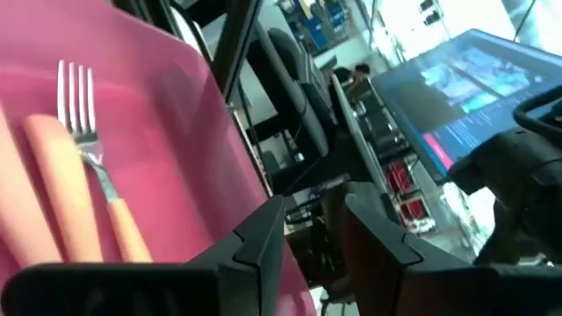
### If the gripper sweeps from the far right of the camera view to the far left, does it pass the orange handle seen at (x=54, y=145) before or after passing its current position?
After.

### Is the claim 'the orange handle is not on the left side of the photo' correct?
No.

